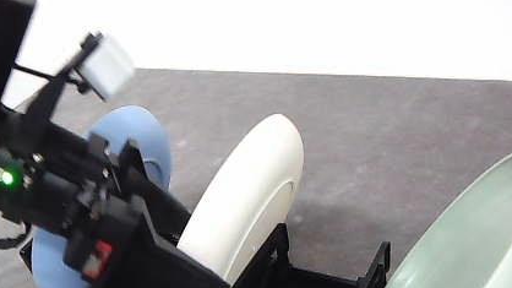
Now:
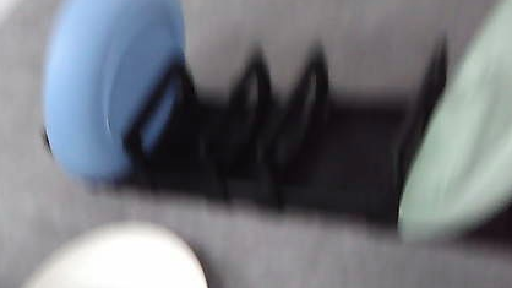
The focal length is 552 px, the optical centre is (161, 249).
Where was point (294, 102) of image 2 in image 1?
[258, 278]
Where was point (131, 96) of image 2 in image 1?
hidden
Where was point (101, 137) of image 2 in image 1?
hidden
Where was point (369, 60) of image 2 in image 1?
[325, 252]
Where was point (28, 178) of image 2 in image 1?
out of view
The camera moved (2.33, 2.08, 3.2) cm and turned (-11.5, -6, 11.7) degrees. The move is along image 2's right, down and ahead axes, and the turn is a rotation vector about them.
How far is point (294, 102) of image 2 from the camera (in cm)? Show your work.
In image 1: (258, 278)
Lens distortion: small
Without the rotation = (258, 278) rotated by (11.5, 6, -11.7) degrees = (313, 139)
Shift in y = 139 - 102 = 37 px
Pixels from centre = 139 - 249 = -110 px
Depth = (focal length * move down - pixels from centre * move ahead) / shift = (552 * 2.08 - (-110) * 3.2) / 37 = (1148.16 - (-352)) / 37 = 1500.16 / 37 = 40.5 cm
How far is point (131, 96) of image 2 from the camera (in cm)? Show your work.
In image 1: hidden, so can't triangulate
Depth by eye: about 45.7 cm
